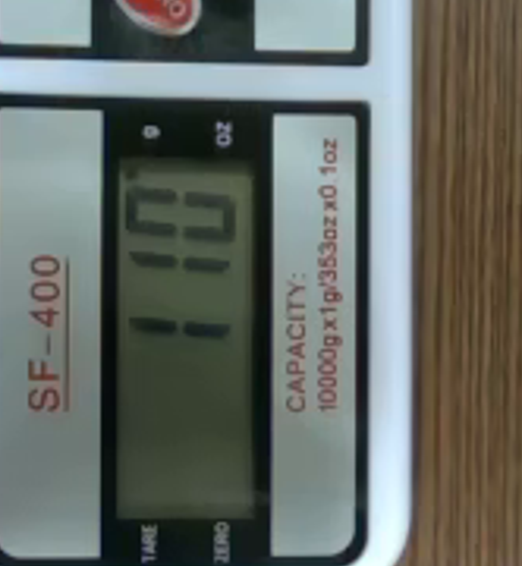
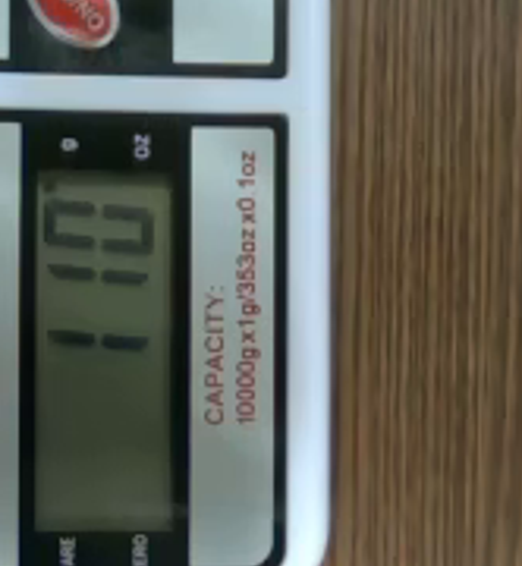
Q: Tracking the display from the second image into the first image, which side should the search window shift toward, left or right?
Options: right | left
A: right
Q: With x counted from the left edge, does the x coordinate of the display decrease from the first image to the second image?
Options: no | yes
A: yes
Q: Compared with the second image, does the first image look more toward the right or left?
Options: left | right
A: left
